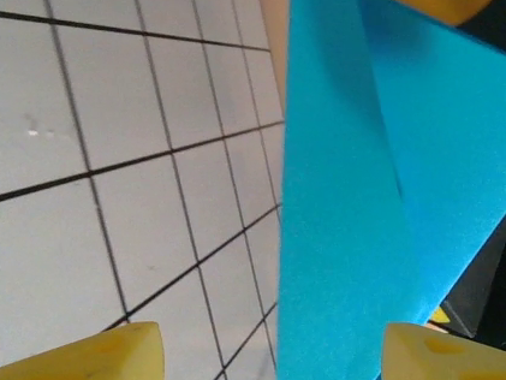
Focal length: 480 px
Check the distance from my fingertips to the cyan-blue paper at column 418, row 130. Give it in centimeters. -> 6.8 centimeters
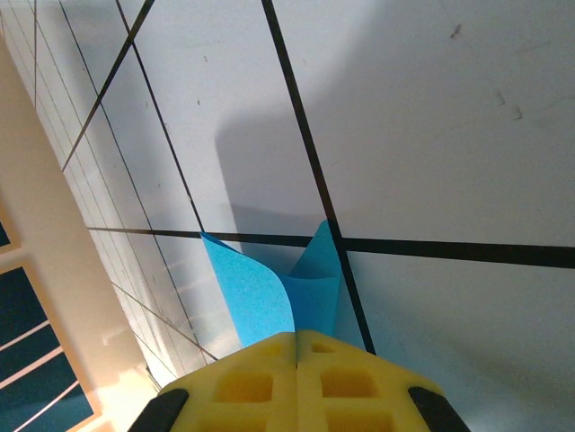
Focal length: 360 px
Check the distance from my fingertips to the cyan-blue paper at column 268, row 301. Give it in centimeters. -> 3.0 centimeters
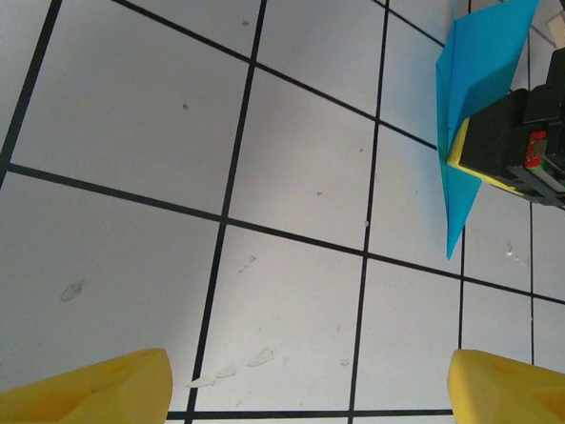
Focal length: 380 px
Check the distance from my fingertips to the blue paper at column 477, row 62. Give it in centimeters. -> 28.5 centimeters
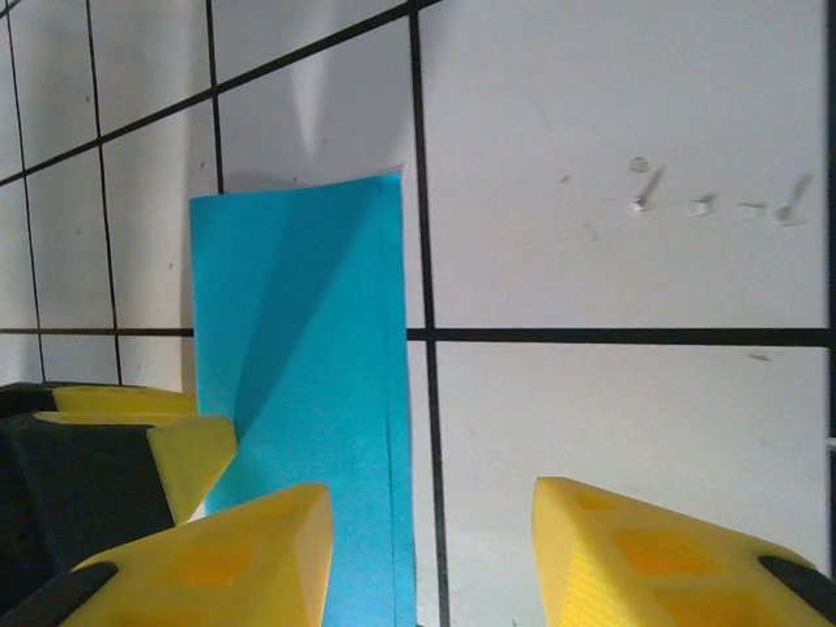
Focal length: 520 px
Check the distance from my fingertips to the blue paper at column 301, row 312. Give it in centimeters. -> 11.1 centimeters
